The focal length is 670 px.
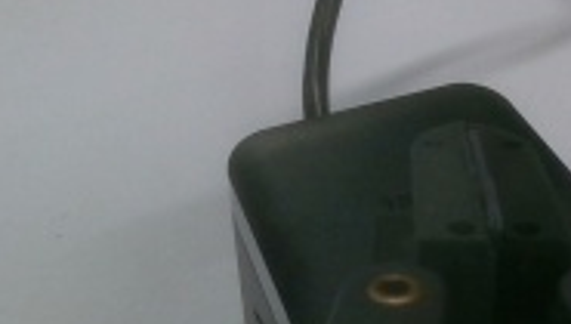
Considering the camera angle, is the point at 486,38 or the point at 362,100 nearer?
the point at 362,100

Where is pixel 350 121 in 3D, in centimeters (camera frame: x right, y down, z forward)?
(1.3, -0.8, 12.7)

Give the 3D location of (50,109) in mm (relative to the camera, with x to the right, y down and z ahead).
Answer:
(-71, -16, 222)

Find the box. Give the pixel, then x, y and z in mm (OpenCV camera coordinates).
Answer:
(344,177), at (11, 3, 119)

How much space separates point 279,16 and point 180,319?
5.05 inches

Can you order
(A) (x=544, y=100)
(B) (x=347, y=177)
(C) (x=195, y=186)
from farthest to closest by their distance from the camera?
1. (A) (x=544, y=100)
2. (C) (x=195, y=186)
3. (B) (x=347, y=177)

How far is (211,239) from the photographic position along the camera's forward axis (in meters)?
0.184

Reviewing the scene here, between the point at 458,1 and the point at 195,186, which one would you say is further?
the point at 458,1

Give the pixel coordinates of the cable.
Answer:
(325, 4)

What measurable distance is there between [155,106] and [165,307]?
0.074 m

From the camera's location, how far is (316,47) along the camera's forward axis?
0.188m

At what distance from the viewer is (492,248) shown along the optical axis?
76 millimetres

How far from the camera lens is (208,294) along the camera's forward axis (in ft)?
0.567

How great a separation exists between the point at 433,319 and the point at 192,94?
17.0 centimetres

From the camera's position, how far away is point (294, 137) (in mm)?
127

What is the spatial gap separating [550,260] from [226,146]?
0.466 feet

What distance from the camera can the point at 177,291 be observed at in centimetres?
17.4

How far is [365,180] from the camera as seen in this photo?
110 millimetres

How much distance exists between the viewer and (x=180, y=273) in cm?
17.7
